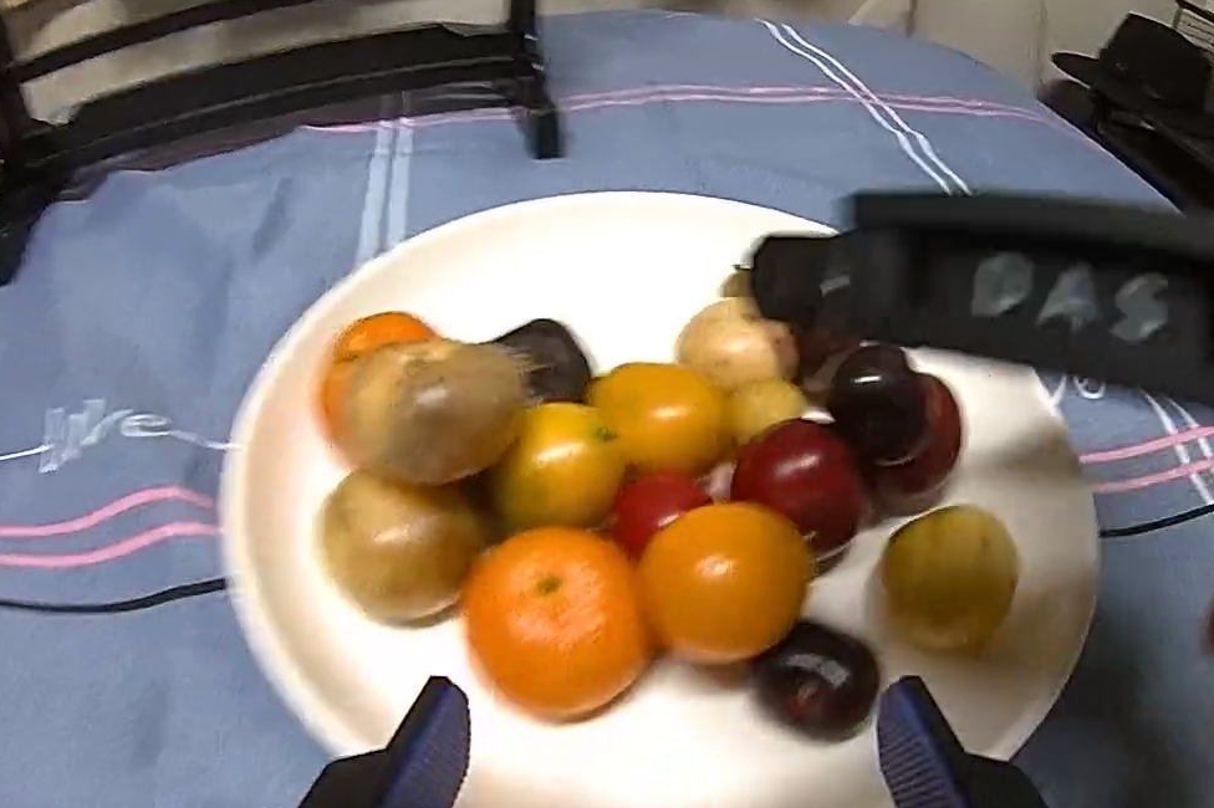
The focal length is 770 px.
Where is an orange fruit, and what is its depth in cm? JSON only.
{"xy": [556, 629], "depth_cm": 16.3}
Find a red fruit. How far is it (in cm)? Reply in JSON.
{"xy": [797, 466], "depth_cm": 19.4}
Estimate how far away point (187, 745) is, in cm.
16.3
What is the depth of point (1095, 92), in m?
1.031
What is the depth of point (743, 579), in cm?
16.0
